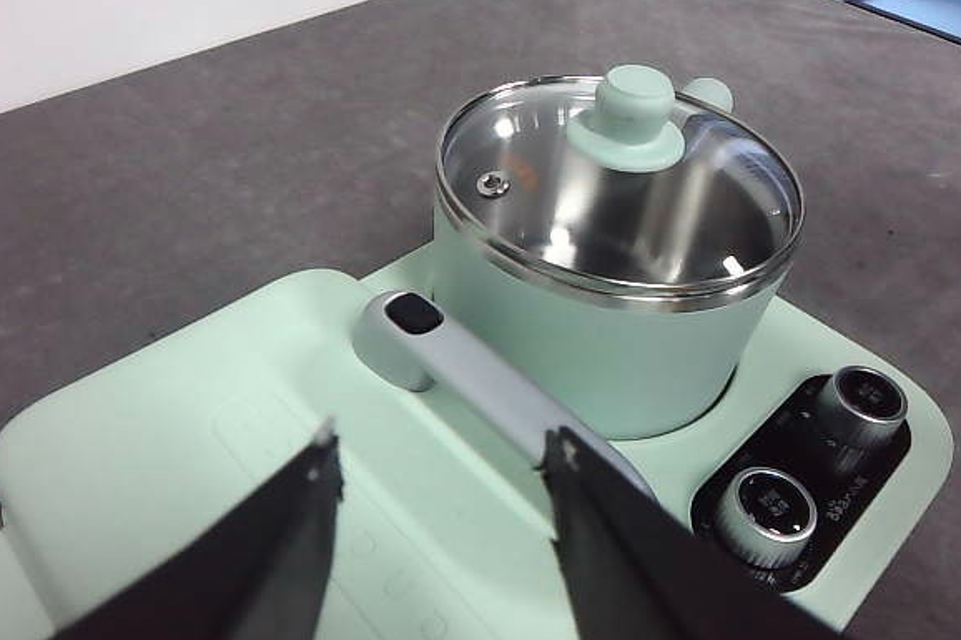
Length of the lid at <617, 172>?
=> approx. 15.1 centimetres
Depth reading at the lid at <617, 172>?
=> approx. 30.9 centimetres
